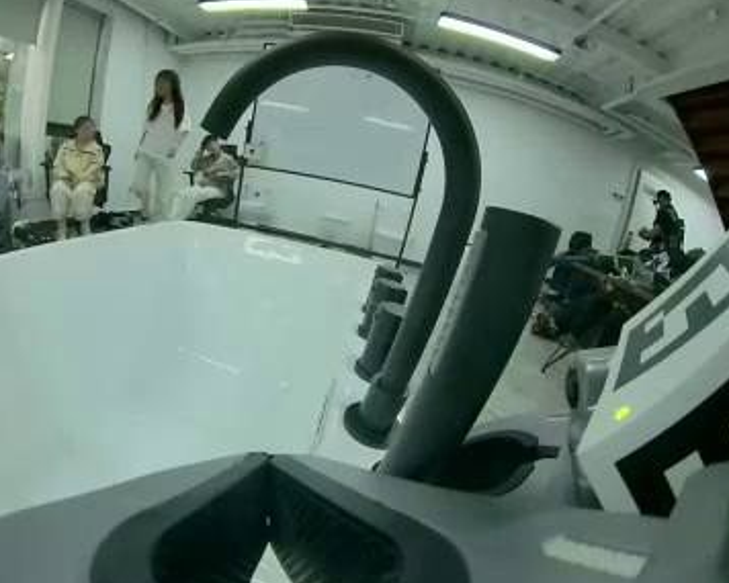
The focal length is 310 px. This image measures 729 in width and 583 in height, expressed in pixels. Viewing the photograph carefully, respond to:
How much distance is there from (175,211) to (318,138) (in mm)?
1813

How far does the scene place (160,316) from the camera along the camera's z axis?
77.8cm

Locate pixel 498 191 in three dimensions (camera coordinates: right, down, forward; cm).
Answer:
(167.9, -121.2, 384.1)

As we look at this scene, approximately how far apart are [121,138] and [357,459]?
13.809 ft

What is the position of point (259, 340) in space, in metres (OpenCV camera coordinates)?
(-0.322, 0.154, 0.914)

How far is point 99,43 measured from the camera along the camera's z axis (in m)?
2.081

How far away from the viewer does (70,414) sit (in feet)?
1.497

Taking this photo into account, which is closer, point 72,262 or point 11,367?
point 11,367

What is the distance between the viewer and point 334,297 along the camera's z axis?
935mm

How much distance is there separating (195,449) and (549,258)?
870 mm

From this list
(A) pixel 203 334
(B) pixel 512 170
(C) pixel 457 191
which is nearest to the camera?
(C) pixel 457 191

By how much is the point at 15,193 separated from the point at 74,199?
2.238ft

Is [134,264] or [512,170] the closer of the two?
[134,264]

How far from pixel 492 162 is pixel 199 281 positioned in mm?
3856

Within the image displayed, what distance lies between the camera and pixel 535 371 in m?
2.039

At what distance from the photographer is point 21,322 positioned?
34.4 centimetres

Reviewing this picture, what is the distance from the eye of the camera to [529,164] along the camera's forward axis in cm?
374.7

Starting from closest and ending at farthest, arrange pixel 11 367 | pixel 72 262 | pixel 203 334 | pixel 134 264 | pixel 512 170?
pixel 11 367 < pixel 72 262 < pixel 134 264 < pixel 203 334 < pixel 512 170

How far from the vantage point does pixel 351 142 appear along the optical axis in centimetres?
194.0

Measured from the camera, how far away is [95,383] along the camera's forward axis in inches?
21.02

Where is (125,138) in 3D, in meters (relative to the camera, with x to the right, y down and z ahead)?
(-2.707, -1.951, 2.768)

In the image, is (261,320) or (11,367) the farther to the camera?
(261,320)

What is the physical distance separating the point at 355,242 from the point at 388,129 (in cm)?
217.3
